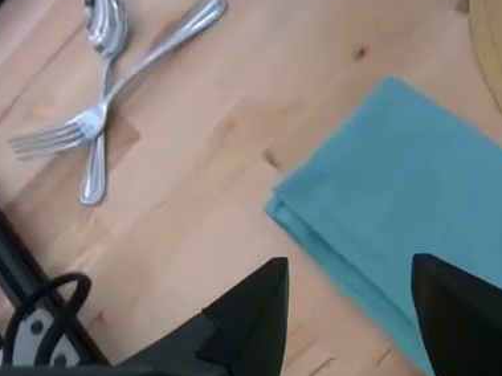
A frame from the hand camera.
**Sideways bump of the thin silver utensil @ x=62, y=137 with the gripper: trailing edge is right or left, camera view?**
Right

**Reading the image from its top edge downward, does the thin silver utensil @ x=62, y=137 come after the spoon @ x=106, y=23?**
Yes

